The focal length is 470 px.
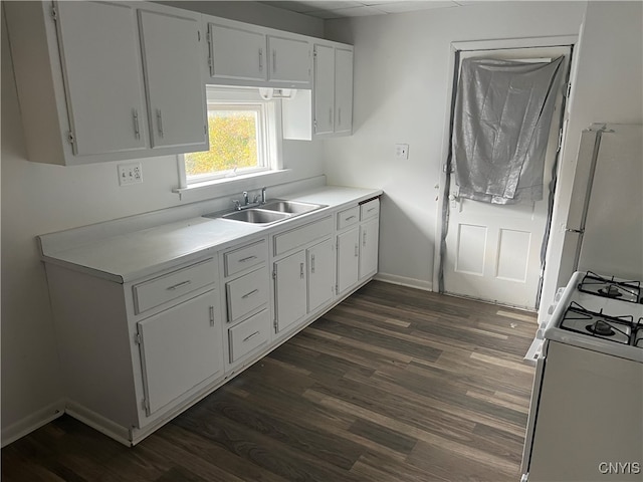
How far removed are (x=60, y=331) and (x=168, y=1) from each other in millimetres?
1964

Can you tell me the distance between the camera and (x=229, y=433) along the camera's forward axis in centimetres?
245

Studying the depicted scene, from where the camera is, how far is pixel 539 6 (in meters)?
3.37

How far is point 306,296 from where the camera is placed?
3498mm

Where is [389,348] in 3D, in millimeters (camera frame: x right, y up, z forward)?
(470, -749, 3287)

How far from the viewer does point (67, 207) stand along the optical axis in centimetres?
246

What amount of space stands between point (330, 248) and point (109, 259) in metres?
1.76

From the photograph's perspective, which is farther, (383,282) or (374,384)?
(383,282)

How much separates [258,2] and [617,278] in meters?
2.92

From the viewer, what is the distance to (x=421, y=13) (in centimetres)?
380

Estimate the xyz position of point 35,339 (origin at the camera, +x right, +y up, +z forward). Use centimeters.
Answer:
(-147, -51, 243)

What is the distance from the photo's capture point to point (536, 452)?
1.83 metres

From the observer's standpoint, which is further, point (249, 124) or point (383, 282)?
point (383, 282)

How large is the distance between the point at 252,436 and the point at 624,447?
1.63 meters

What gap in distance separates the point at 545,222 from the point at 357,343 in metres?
1.76

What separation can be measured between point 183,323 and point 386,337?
1.57 metres

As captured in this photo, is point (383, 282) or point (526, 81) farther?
point (383, 282)

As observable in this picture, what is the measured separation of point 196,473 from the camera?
2186 millimetres

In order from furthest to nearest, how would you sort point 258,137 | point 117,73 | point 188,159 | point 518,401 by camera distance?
point 258,137 > point 188,159 > point 518,401 > point 117,73

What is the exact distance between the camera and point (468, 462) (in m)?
2.25

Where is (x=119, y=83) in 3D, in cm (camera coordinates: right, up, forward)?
(-96, 75, 226)

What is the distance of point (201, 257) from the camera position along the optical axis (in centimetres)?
251

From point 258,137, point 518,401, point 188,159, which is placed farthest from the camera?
point 258,137
